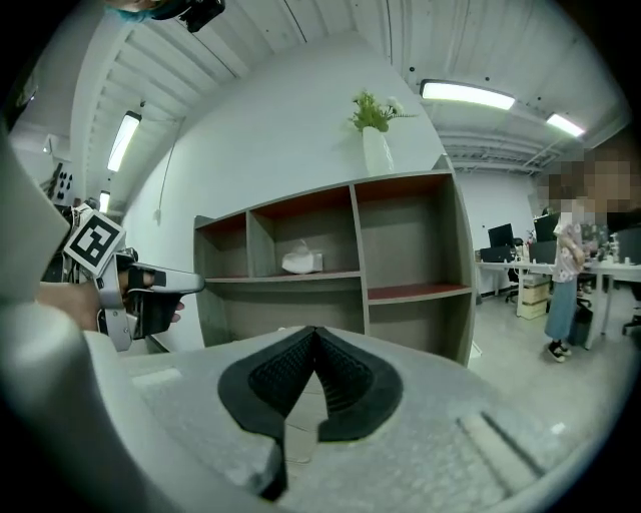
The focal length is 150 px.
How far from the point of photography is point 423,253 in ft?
1.277

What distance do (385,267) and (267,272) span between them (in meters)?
0.368

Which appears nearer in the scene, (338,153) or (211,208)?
(338,153)

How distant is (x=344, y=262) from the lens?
463mm

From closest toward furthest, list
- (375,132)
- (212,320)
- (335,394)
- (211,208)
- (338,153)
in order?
(335,394) → (375,132) → (338,153) → (212,320) → (211,208)

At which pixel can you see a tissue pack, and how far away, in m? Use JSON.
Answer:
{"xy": [301, 262], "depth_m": 0.403}

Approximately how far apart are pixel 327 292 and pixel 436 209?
0.419m

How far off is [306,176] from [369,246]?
1.079 feet

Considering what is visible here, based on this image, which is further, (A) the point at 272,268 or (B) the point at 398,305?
(A) the point at 272,268

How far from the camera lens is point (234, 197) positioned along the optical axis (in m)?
0.617

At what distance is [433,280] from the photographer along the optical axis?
37.8 centimetres

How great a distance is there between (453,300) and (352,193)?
390 millimetres

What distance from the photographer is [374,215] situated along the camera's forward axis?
17.16 inches

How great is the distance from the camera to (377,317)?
423 mm

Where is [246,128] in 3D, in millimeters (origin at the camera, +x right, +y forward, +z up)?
(-387, 632, 681)

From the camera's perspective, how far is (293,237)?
0.517 m

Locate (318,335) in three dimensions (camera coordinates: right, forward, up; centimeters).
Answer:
(0.0, 9.6, -5.5)

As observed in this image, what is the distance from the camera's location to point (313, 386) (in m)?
0.365
